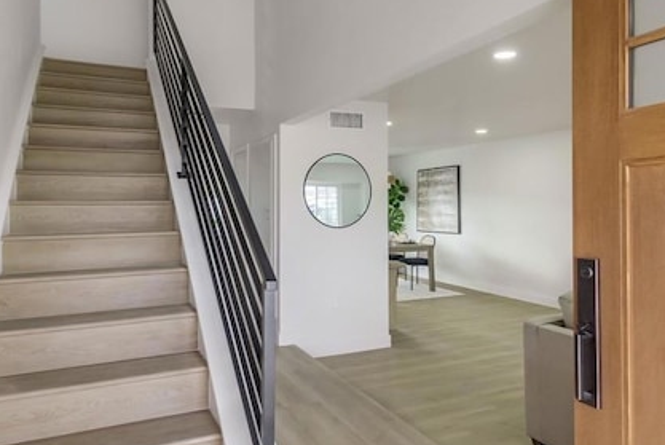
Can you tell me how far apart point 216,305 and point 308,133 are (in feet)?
8.55

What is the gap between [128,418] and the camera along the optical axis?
184 cm

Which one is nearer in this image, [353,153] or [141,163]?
[141,163]

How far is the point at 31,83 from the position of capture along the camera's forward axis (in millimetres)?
3235

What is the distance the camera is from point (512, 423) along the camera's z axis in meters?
3.21

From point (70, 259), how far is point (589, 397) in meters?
2.24

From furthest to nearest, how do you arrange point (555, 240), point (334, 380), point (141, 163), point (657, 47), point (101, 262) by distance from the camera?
point (555, 240) > point (334, 380) > point (141, 163) > point (101, 262) > point (657, 47)

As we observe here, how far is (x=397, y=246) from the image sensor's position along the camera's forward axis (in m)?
7.37

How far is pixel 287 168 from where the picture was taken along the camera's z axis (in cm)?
439

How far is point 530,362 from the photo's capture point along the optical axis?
2.88 m

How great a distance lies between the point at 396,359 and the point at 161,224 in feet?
8.83

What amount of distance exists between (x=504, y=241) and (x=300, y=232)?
419 cm

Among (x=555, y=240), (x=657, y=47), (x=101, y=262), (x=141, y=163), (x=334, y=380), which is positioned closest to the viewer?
(x=657, y=47)

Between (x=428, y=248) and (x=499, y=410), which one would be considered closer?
(x=499, y=410)

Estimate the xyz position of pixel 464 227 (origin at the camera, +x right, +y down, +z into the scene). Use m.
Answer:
(2.24, 0.06, 8.26)

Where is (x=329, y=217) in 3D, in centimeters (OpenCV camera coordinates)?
(-4, -6, 463)

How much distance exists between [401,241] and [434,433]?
572cm

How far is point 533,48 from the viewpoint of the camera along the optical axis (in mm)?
3175

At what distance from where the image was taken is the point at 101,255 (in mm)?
2357

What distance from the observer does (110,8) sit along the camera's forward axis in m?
5.03

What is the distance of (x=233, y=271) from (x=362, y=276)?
9.73 feet

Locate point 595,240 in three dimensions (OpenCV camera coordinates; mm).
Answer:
(799, 49, 1500)

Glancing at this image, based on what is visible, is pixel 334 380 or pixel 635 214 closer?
pixel 635 214
